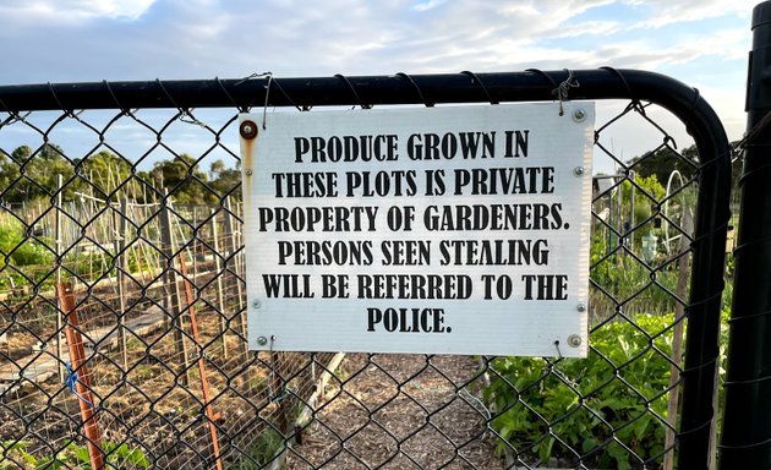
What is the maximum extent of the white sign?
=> 39.0 cm
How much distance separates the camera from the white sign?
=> 70.3 cm
